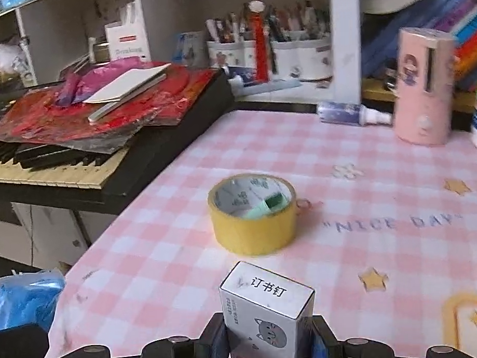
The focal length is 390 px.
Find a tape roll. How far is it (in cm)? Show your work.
Location: (237, 195)
Edges: (210, 214), (296, 214)
Span in pixels = 296 − 210 = 86 px
Actual span ≈ 8.0 cm
Depth = focal length × actual span ÷ span in pixels = 390 × 8.0 ÷ 86 = 36.3 cm
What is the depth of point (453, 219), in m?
0.388
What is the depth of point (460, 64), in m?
0.561
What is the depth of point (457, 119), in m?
0.573
